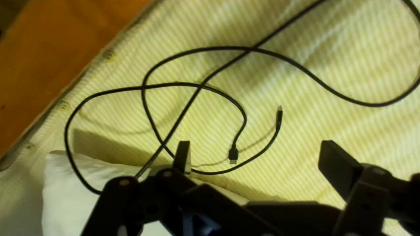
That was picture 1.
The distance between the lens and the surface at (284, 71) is 0.312m.
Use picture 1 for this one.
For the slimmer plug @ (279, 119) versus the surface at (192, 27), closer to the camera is the surface at (192, 27).
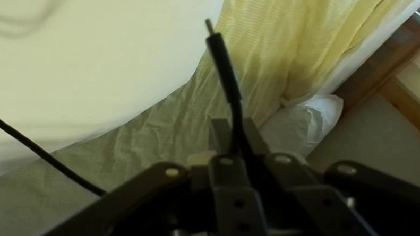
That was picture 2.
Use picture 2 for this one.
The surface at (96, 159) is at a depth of 1.022m.
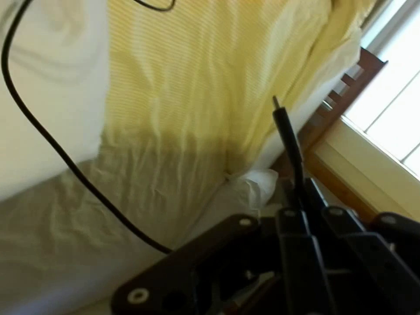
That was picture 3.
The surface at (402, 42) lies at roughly 1.500m from the camera.
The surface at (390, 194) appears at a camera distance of 1.601m.
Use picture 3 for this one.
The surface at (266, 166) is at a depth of 1.676m.
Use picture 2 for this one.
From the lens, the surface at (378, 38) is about 1.417m away.
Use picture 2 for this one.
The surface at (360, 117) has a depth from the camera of 1.920m.
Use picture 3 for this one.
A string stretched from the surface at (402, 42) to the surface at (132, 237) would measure 1.531m.
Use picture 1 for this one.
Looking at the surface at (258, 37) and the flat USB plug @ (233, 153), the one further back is the flat USB plug @ (233, 153).
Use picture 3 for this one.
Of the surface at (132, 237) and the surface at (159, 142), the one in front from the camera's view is the surface at (159, 142).
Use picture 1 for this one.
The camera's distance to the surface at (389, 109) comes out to 0.327m.
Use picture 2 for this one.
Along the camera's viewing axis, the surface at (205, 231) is 0.129m out.
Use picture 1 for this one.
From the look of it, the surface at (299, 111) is 0.341m from the camera.
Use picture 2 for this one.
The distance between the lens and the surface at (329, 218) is 0.097m.
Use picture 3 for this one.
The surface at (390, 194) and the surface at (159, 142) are 1.296m apart.
